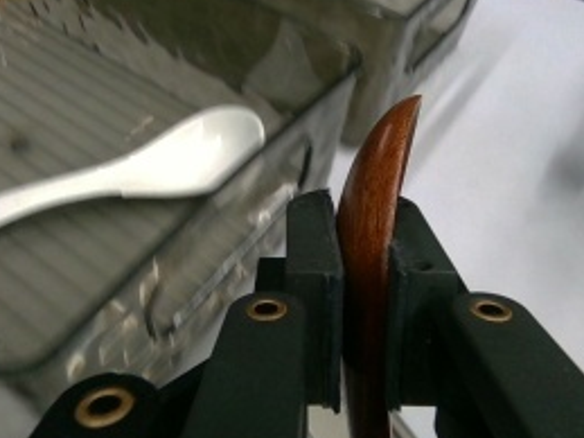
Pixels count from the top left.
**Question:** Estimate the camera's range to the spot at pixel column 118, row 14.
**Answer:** Its depth is about 24.9 cm.

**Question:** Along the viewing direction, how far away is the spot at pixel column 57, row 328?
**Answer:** Close to 18.4 cm.

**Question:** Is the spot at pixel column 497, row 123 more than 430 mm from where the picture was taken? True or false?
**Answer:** False.

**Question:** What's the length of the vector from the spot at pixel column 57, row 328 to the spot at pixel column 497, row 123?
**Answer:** Just about 25.3 cm.

